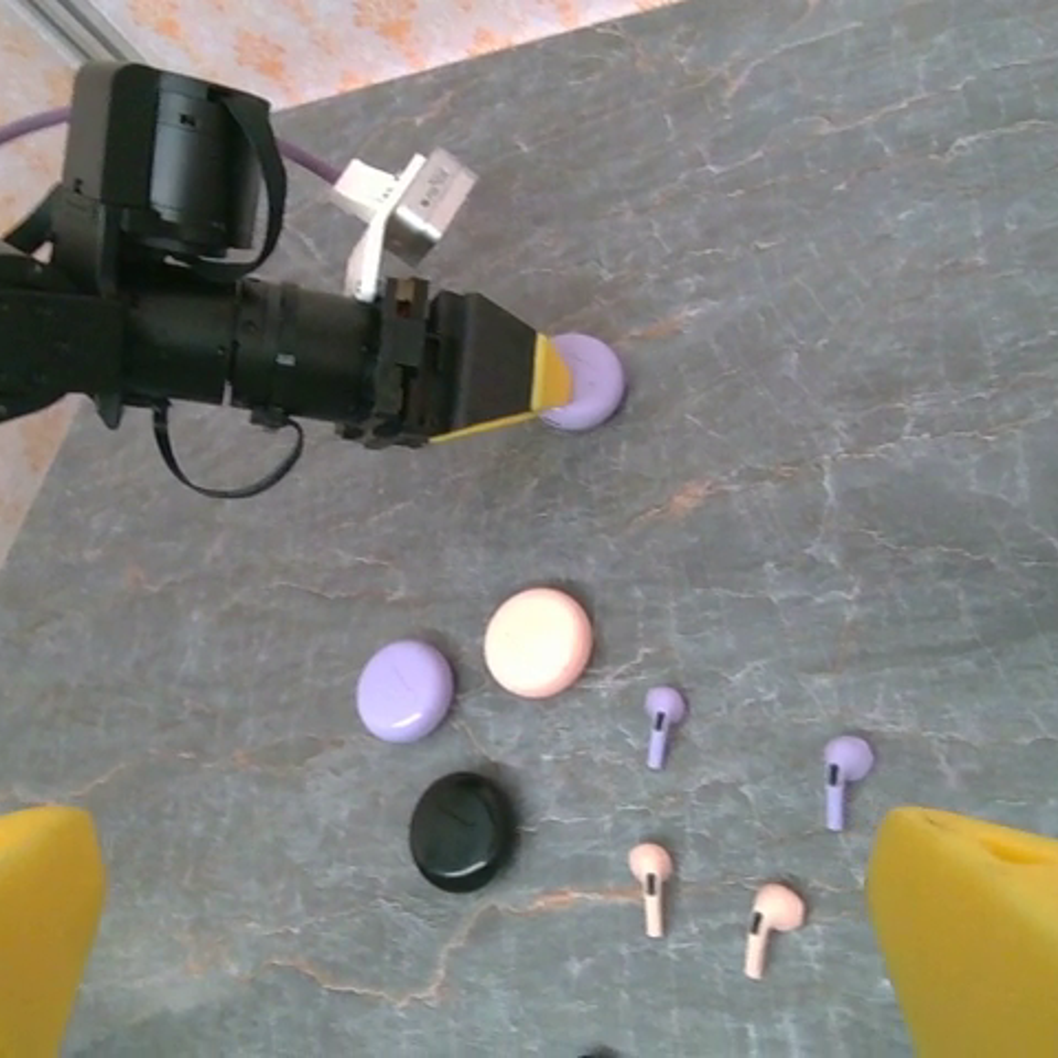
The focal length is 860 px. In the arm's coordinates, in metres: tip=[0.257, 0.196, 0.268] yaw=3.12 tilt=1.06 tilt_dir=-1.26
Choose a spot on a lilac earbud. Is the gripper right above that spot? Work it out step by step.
Lilac earbud: pixel (847, 754)
Spot straight below the gripper: (874, 953)
Gap right in the image ≈ 0.006 m (as if seen from straight overhead; perspective puts the point's pixel left of the landing spot)
Gap up in the image ≈ 0.063 m
Image right, in the arm's axes = (cos(yaw), sin(yaw)) = (cos(3.12), sin(3.12)) = (-1.000, 0.022)
Image up, in the arm's axes = (-sin(yaw), cos(yaw)) = (-0.022, -1.000)
Move = gap right × image right + gap up × image up = 0.006 × (-1.000, 0.022) + 0.063 × (-0.022, -1.000) = (-0.007, -0.063) m
Goal = tip + move = (0.257, 0.196) + (-0.007, -0.063) = (0.250, 0.133) m
Length of the move = √((-0.007)² + (-0.063)²) = 0.063 m
Lined up (within 0.02 m)? 0.063 ≥ 0.02, so no
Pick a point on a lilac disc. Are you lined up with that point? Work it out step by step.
Lilac disc: pixel (406, 682)
Spot straight below the gripper: (874, 953)
Gap right in the image ≈ -0.178 m
Gap up in the image ≈ 0.119 m
Image right, in the arm's axes = (cos(yaw), sin(yaw)) = (cos(3.12), sin(3.12)) = (-1.000, 0.022)
Image up, in the arm's axes = (-sin(yaw), cos(yaw)) = (-0.022, -1.000)
Move = gap right × image right + gap up × image up = -0.178 × (-1.000, 0.022) + 0.119 × (-0.022, -1.000) = (0.175, -0.123) m
Goal = tip + move = (0.257, 0.196) + (0.175, -0.123) = (0.432, 0.073) m
Length of the move = √(0.175² + (-0.123)²) = 0.214 m
Lined up (within 0.02 m)? 0.214 ≥ 0.02, so no
